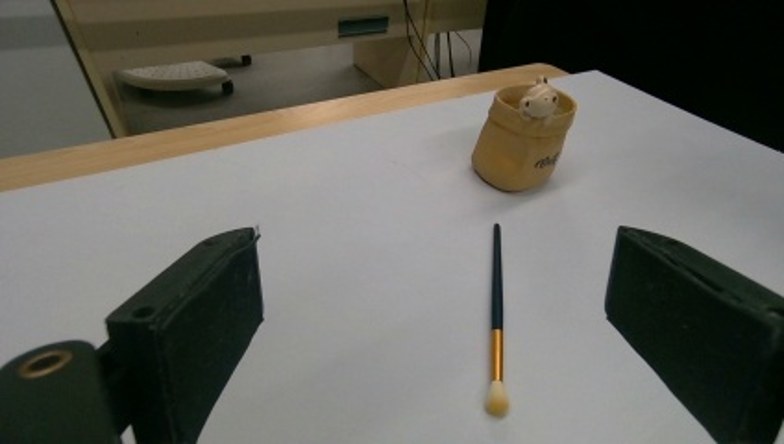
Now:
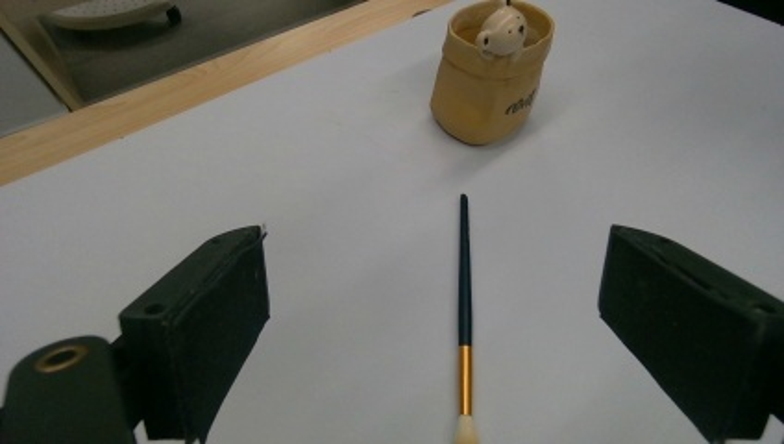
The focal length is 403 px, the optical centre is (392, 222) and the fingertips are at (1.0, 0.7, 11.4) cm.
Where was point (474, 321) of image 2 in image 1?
[505, 314]
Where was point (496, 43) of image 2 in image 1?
[535, 106]
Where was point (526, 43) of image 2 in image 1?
[555, 113]
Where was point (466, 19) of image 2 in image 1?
[508, 94]
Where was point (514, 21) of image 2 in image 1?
[549, 93]
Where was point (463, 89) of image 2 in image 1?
[502, 143]
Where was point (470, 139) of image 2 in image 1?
[503, 186]
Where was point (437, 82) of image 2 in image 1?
[480, 138]
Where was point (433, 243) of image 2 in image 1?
[470, 256]
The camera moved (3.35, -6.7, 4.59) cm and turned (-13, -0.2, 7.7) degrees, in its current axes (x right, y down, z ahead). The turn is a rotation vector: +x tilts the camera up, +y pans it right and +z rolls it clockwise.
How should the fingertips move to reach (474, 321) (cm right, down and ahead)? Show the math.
Same point in image 1: (505, 314)
Lens distortion: small
With the camera's turn undone = (505, 314) rotated by (13, 0.2, -7.7) degrees = (509, 206)
Disparity in y = 206 - 321 = -115 px
Pixels from centre = 206 - 222 = -16 px
Depth = (focal length * move down - pixels from centre * move ahead) / disparity = (403 * (-6.7) - (-16) * 4.59) / (-115) = (-2700.1 - (-73.44)) / (-115) = -2626.66 / (-115) = 22.8 cm
Right of the camera = (x - centre x) * depth / focal length = (474 - 392) * 22.8 / 403 = 4.6 cm
Down from the camera = (y - centre y) * depth / focal length = (321 - 222) * 22.8 / 403 = 5.6 cm
Offset = (right, down, depth) - fingertips = (4.6, 5.6, 22.8) - (1.0, 0.7, 11.4) = (3.6, 4.9, 11.4) cm
Between the fingers? no
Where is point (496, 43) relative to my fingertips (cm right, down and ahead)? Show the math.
Same point in image 1: (535, 106)
Lens distortion: small
With the camera's turn undone = (535, 106) rotated by (13, 0.2, -7.7) degrees = (527, -23)
Disparity in y = -23 - 43 = -66 px
Pixels from centre = -23 - 222 = -245 px
Depth = (focal length * move down - pixels from centre * move ahead) / disparity = (403 * (-6.7) - (-245) * 4.59) / (-66) = (-2700.1 - (-1124.55)) / (-66) = -1575.55 / (-66) = 23.9 cm
Right of the camera = (x - centre x) * depth / focal length = (496 - 392) * 23.9 / 403 = 6.2 cm
Down from the camera = (y - centre y) * depth / focal length = (43 - 222) * 23.9 / 403 = -10.6 cm
Offset = (right, down, depth) - fingertips = (6.2, -10.6, 23.9) - (1.0, 0.7, 11.4) = (5.2, -11.3, 12.5) cm
Between the fingers? no
